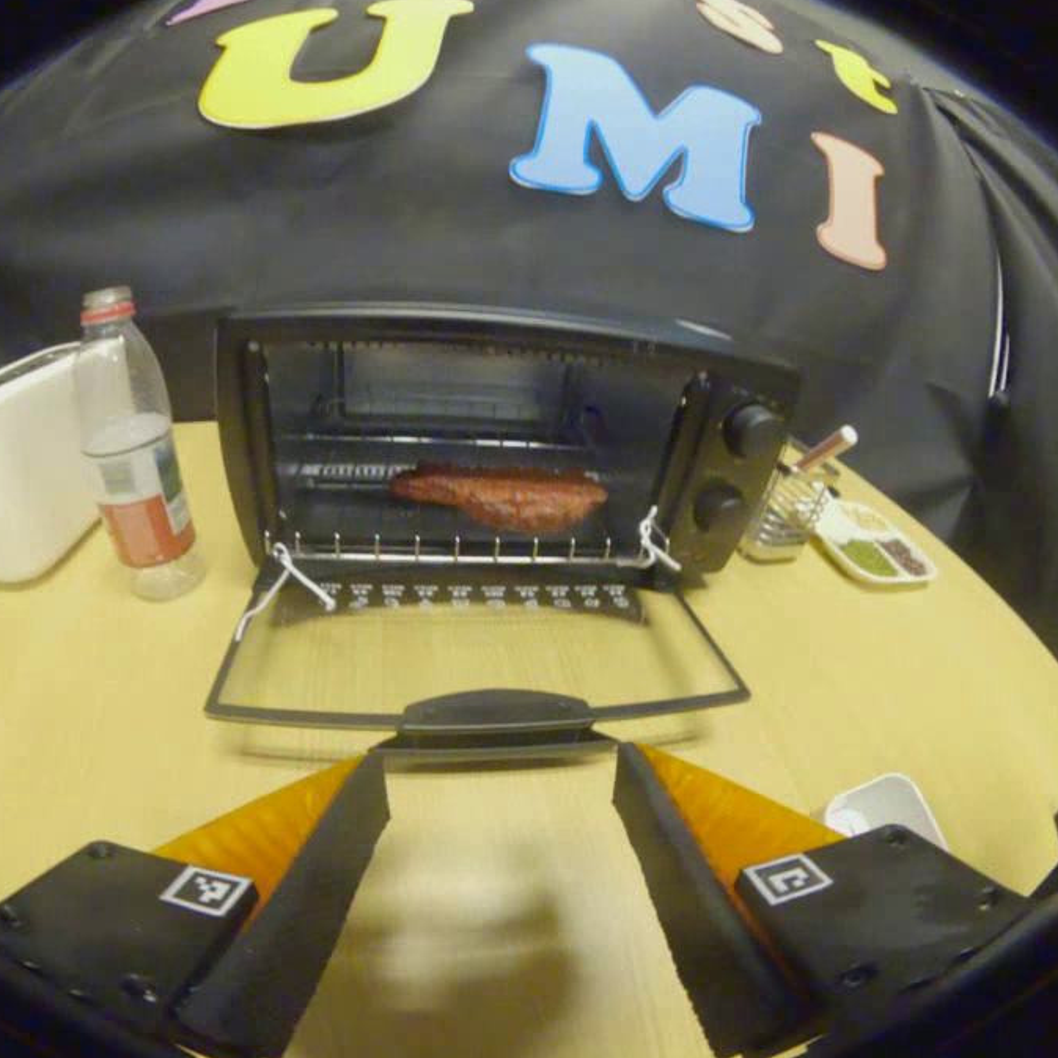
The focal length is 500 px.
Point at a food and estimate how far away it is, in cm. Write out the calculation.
Position in the image: (500, 495)
Endpoints: (412, 501), (604, 501)
Size in pixels = 604 - 412 = 192 px
Actual size: about 12.7 cm
Distance = focal length * actual size / size in pixels = 500 * 12.7 / 192 = 33.1 cm
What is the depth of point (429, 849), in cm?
19.1
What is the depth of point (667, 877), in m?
0.081
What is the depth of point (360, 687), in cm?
27.4
